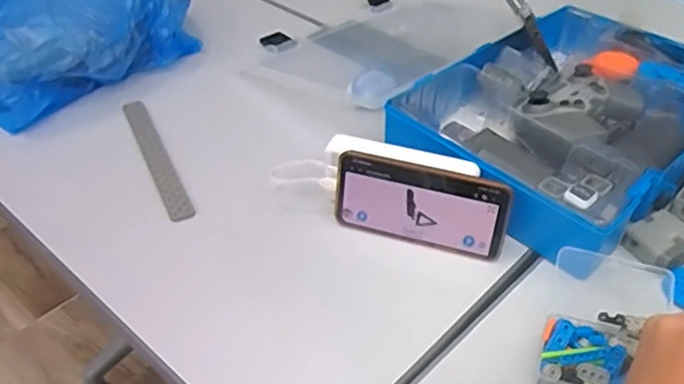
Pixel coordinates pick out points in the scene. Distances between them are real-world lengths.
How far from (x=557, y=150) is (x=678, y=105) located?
0.169 m

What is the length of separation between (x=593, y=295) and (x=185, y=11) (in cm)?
62.5

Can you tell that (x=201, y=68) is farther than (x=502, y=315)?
Yes

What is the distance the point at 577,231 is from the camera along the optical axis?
0.511m

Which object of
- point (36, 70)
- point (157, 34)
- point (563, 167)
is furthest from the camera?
point (157, 34)

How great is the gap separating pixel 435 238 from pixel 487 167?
82mm

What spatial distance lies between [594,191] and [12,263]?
50.33 inches

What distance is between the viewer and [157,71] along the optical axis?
2.634ft

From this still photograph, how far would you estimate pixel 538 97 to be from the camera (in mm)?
626

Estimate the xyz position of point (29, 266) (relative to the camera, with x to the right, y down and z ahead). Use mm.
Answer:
(-683, 169, 1358)

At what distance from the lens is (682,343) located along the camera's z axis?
0.324m

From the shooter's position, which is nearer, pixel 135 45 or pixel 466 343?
pixel 466 343

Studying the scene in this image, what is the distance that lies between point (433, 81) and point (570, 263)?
25.9 cm

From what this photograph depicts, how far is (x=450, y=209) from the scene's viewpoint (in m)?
0.542

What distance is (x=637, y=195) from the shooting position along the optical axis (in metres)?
0.509

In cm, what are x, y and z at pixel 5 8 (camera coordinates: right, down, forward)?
(-37.2, -20.1, 71.8)

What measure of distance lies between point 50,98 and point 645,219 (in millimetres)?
663

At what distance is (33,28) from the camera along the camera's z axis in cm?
69.0

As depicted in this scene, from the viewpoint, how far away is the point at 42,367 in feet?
3.820

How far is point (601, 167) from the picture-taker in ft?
1.789

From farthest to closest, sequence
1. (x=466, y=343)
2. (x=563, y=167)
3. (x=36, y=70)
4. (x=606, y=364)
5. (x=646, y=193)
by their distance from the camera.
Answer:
(x=36, y=70) → (x=563, y=167) → (x=646, y=193) → (x=466, y=343) → (x=606, y=364)

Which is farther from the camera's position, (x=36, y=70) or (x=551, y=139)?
(x=36, y=70)

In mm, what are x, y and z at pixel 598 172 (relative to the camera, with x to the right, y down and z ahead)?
(237, -17, 539)
